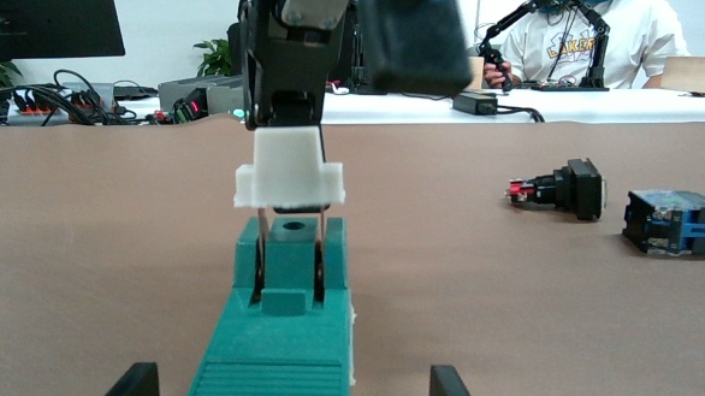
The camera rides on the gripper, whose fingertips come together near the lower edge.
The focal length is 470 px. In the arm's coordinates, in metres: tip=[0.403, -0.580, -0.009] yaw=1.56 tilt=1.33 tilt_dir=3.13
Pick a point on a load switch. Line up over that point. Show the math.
Load switch: pixel (277, 371)
Where the gripper would land: (294, 389)
Error right in the image ~ -0.003 m
Error up in the image ~ -0.027 m (as if seen from straight overhead; perspective puts the point's pixel above the landing spot)
Image right, in the arm's axes = (cos(yaw), sin(yaw)) = (cos(1.56), sin(1.56)) = (0.011, 1.000)
Image up, in the arm's axes = (-sin(yaw), cos(yaw)) = (-1.000, 0.011)
Move = error right * image right + error up * image up = -0.003 * (0.011, 1.000) + (-0.027) * (-1.000, 0.011) = (0.027, -0.003) m
Goal = tip + move = (0.403, -0.580) + (0.027, -0.003) = (0.430, -0.583) m
Length of the move = sqrt(0.027**2 + (-0.003)**2) = 0.027 m
Lined up already (within 0.02 m)? 0.027 >= 0.02, so no
